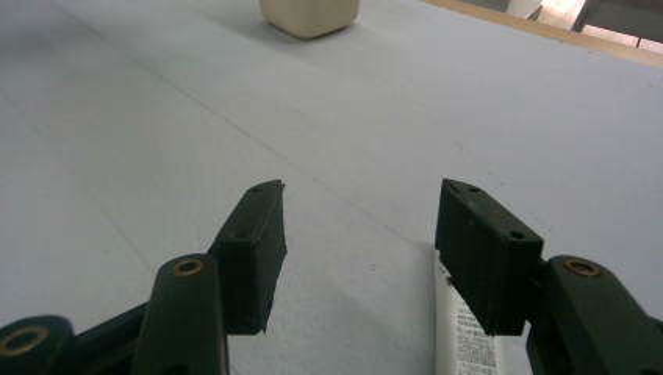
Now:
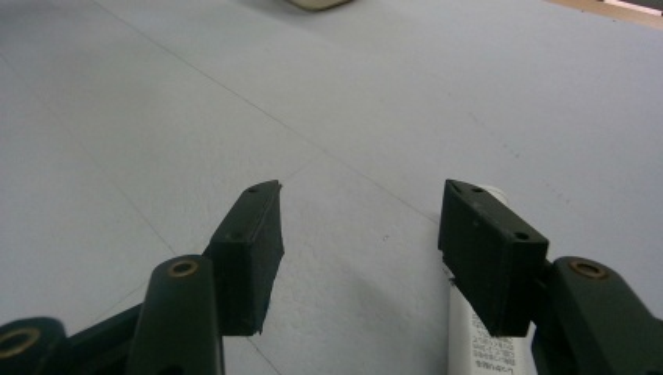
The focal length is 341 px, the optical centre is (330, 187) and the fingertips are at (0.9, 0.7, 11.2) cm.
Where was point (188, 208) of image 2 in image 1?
[178, 237]
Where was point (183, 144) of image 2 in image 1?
[174, 171]
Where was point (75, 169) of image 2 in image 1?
[64, 196]
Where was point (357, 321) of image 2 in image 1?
[345, 352]
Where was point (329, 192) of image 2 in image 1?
[318, 221]
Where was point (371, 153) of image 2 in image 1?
[359, 182]
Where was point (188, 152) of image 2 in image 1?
[178, 179]
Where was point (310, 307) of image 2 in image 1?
[298, 338]
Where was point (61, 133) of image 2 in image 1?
[51, 160]
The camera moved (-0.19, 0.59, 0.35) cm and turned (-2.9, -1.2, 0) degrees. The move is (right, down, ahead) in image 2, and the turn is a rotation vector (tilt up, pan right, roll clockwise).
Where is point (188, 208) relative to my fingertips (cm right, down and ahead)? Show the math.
Same point in image 1: (178, 237)
Lens distortion: small
With the camera's turn undone = (178, 237) rotated by (2.9, 1.2, 0) degrees = (187, 219)
Parallax in y = 219 - 208 = 11 px
Pixels from centre = 219 - 187 = 32 px
Depth = (focal length * move down - pixels from centre * move ahead) / parallax = (341 * 0.59 - 32 * 0.35) / 11 = (201.19 - 11.2) / 11 = 189.99 / 11 = 17.3 cm
Right of the camera = (x - centre x) * depth / focal length = (188 - 330) * 17.3 / 341 = -7.2 cm
Down from the camera = (y - centre y) * depth / focal length = (208 - 187) * 17.3 / 341 = 1.1 cm
Offset = (right, down, depth) - fingertips = (-7.2, 1.1, 17.3) - (0.9, 0.7, 11.2) = (-8.1, 0.4, 6.1) cm
Would closing now pinch that exact spot? no
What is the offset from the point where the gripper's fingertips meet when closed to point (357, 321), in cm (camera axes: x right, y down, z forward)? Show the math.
Same point in image 1: (345, 352)
Lens distortion: small, but the shift is too small to rely on once the turn is undone
Estimated depth ≈ 13.1 cm
Right of the camera = (x - centre x) * depth / focal length = (357 - 330) * 13.1 / 341 = 1.0 cm
Down from the camera = (y - centre y) * depth / focal length = (321 - 187) * 13.1 / 341 = 5.1 cm
Offset = (right, down, depth) - fingertips = (1.0, 5.1, 13.1) - (0.9, 0.7, 11.2) = (0.1, 4.4, 1.9) cm
Would closing now pinch that exact spot? no
